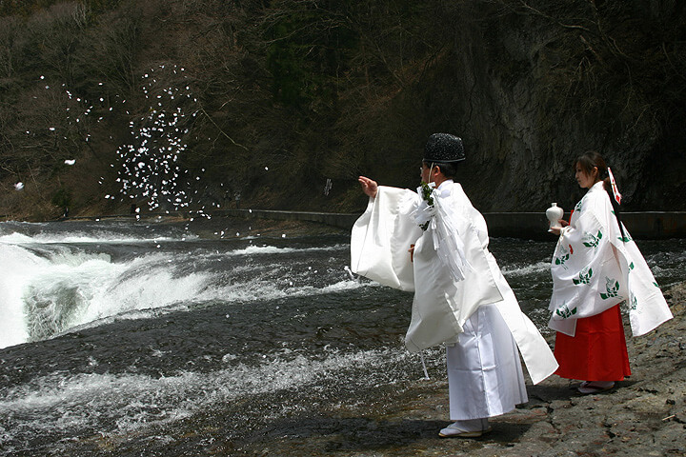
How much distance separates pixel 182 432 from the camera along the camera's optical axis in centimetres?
493

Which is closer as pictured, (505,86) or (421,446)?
(421,446)

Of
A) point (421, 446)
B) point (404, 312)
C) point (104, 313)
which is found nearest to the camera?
point (421, 446)

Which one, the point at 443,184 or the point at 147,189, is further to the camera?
the point at 147,189

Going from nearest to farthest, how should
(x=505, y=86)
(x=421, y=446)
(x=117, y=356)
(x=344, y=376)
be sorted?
1. (x=421, y=446)
2. (x=344, y=376)
3. (x=117, y=356)
4. (x=505, y=86)

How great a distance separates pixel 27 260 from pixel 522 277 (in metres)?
10.6

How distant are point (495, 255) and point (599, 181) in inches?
344

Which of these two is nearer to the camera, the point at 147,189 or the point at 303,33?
the point at 303,33

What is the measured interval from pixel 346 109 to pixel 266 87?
5324 mm

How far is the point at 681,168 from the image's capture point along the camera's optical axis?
1495 centimetres

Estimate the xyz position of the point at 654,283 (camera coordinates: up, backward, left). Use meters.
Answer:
(-0.40, -4.95, -2.29)

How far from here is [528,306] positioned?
8414 mm

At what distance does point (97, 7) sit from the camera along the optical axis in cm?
5041

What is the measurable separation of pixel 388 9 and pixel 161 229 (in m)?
13.7

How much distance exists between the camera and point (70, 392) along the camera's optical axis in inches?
245

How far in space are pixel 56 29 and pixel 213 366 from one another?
1751 inches

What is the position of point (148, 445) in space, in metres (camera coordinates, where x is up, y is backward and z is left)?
(-1.52, -4.71, 1.37)

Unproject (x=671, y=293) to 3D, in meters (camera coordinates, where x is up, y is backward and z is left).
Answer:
(-0.69, -7.11, -3.47)

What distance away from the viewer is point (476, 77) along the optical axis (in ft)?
69.2

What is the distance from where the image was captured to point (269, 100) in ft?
101

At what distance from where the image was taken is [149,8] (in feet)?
132

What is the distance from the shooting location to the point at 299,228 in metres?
25.8

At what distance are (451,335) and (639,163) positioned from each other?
13082mm
